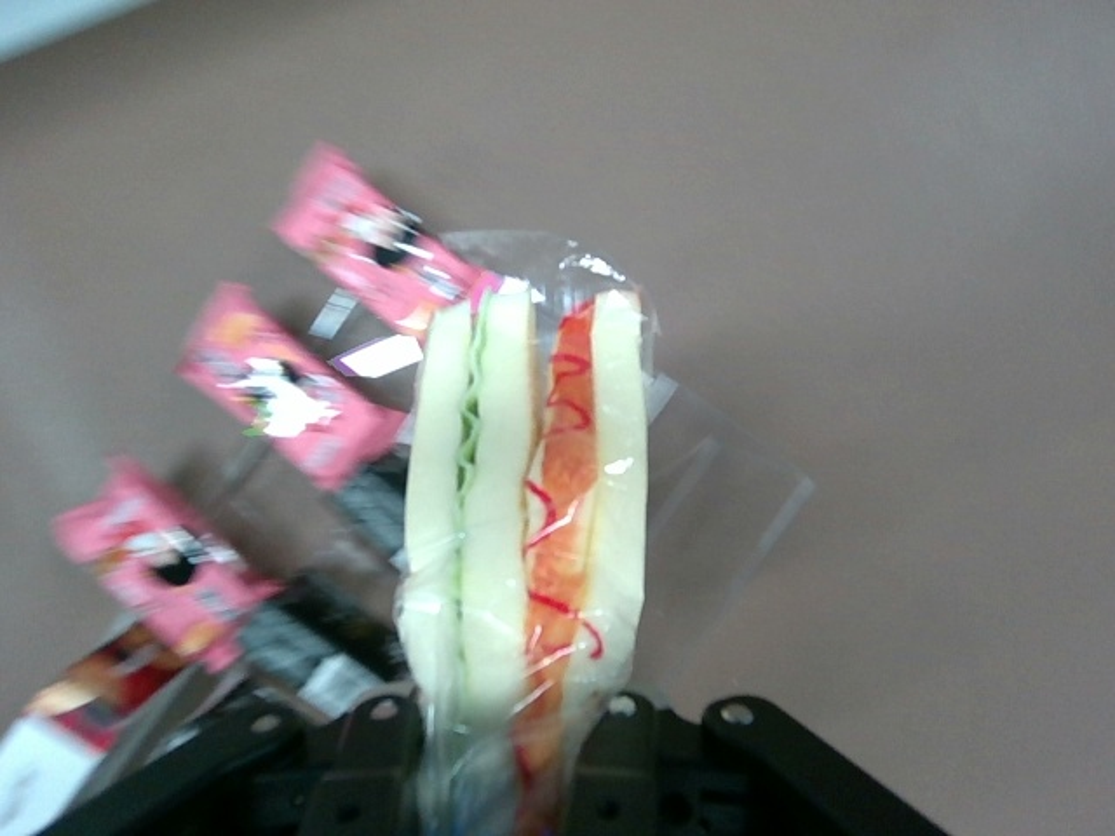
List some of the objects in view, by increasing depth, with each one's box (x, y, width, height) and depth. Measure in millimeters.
- pink snack packet: [274, 143, 228, 193]; 349 mm
- pink snack packet: [178, 284, 228, 207]; 350 mm
- pink snack packet: [54, 458, 226, 214]; 354 mm
- clear plastic stand: [199, 232, 613, 468]; 422 mm

